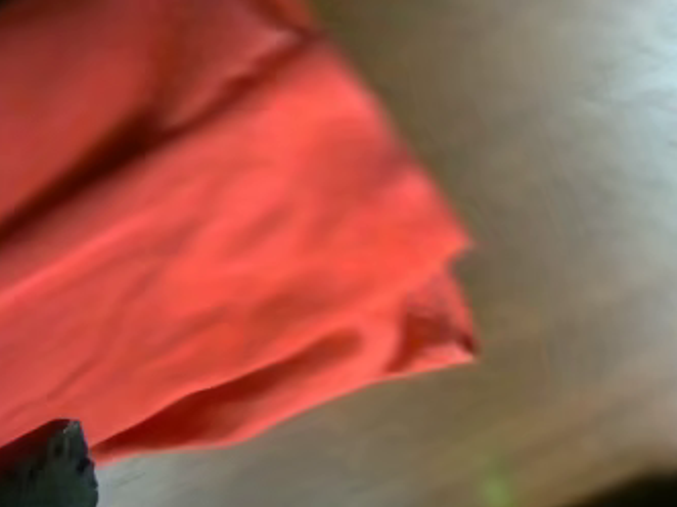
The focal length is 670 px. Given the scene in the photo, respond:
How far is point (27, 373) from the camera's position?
232 millimetres

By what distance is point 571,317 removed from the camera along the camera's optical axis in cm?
23.5

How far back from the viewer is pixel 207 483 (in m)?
0.278

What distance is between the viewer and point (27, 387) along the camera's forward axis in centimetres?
23.6

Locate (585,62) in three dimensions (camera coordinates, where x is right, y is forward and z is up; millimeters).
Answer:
(69, 177, 53)

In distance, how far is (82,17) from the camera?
163mm

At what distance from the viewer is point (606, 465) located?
0.955 ft

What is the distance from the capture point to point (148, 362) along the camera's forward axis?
0.230 metres

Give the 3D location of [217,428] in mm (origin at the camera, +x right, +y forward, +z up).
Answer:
(-43, 251, -63)

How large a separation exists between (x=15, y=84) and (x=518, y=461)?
0.235 meters

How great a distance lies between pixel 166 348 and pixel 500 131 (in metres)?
0.129

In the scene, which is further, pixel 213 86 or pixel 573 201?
pixel 573 201

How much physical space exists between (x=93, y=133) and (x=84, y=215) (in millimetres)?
25

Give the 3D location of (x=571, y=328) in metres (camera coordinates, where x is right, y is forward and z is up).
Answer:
(0.086, 0.239, -0.027)

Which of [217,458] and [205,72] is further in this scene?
[217,458]

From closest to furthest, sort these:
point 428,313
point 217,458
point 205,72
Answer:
1. point 205,72
2. point 428,313
3. point 217,458

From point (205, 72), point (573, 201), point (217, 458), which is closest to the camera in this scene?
point (205, 72)

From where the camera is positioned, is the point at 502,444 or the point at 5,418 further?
the point at 502,444

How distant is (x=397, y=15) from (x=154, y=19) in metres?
0.060

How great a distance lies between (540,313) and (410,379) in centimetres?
5.4

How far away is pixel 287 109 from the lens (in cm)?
17.8

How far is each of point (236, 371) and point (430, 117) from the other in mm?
112

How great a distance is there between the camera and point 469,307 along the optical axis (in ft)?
0.752
